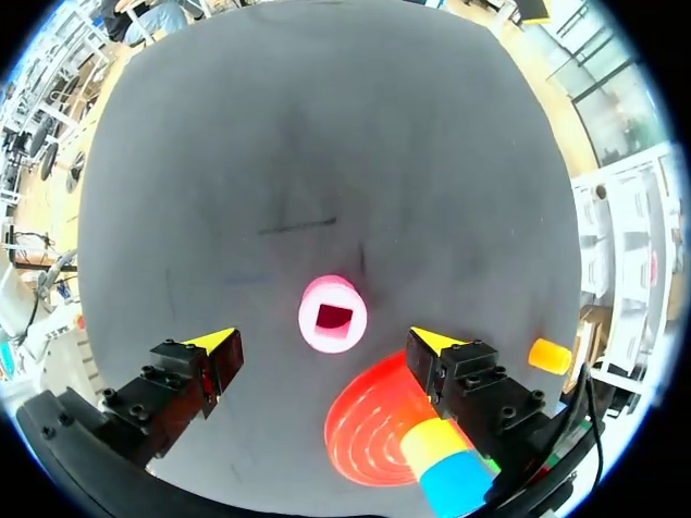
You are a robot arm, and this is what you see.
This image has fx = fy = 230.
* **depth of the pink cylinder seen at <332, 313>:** 12.4 centimetres
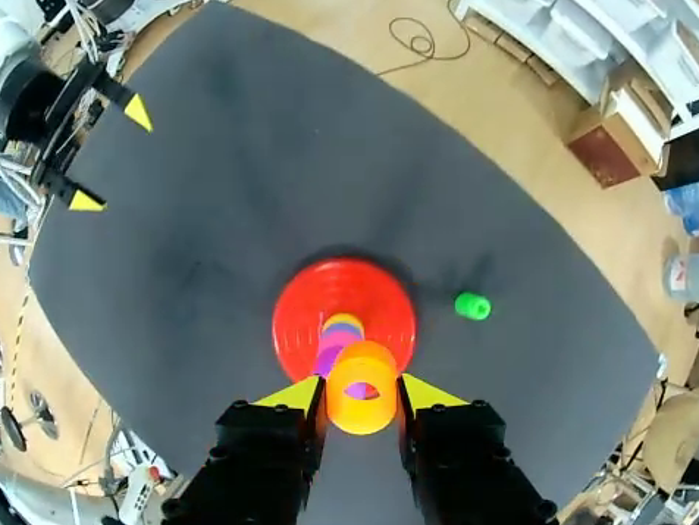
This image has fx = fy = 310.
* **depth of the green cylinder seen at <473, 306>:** 32.8 centimetres
